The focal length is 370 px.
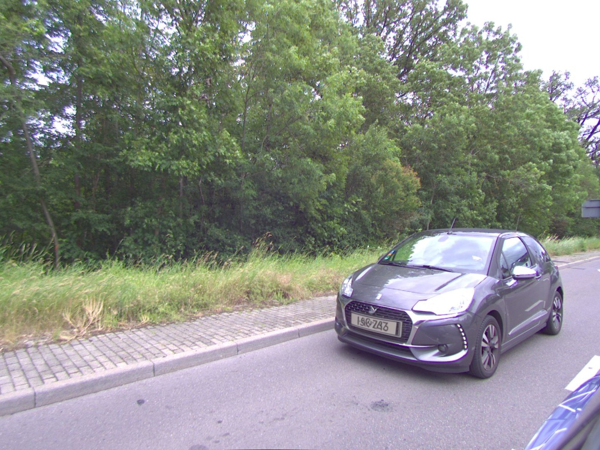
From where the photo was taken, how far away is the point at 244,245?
43.7 feet

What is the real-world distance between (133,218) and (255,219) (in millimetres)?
4221

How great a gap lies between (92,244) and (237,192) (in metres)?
4.98

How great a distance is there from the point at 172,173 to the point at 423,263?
304 inches

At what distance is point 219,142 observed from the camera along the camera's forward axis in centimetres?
1065

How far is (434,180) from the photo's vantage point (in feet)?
73.9

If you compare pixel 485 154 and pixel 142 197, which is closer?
pixel 142 197

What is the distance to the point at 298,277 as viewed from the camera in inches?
300

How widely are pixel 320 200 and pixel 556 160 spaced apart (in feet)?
64.9

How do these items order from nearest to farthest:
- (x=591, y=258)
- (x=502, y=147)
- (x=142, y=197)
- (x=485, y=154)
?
(x=142, y=197), (x=591, y=258), (x=502, y=147), (x=485, y=154)

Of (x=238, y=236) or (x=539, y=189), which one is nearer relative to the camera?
(x=238, y=236)

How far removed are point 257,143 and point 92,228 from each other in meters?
6.83

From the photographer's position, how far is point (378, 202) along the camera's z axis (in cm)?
1665

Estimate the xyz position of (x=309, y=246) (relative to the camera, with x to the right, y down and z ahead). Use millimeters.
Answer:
(348, 834, 15165)

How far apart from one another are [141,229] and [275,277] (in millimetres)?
6259

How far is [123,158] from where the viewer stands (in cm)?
1087

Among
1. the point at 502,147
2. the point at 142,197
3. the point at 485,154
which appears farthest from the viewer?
the point at 485,154

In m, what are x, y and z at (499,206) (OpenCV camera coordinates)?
(13.10, -1.18, 25.68)

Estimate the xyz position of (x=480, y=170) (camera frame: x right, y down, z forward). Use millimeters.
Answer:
(12532, -3678, 27053)

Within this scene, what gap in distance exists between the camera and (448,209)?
21778 mm

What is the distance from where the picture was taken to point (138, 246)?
11.1 m

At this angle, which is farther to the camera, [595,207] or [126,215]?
[595,207]

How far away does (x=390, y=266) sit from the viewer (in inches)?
183
